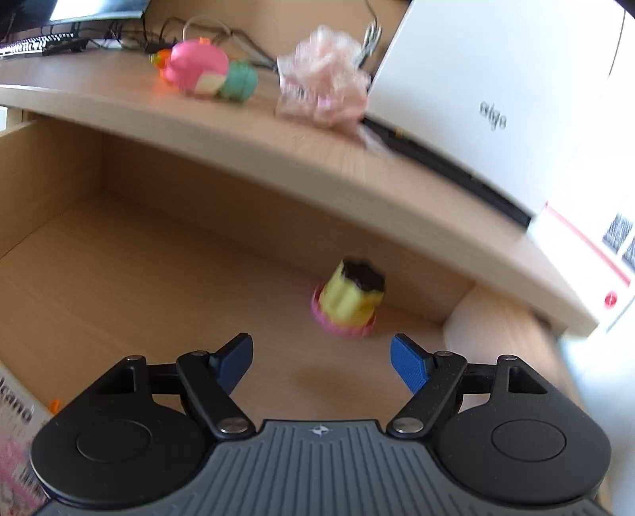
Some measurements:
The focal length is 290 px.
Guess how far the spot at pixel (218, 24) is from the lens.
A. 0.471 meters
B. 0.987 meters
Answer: A
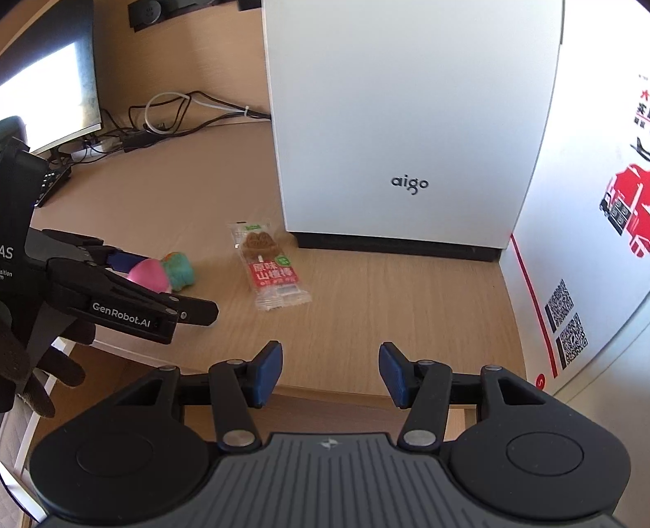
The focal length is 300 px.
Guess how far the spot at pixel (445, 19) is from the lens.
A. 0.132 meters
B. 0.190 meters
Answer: A
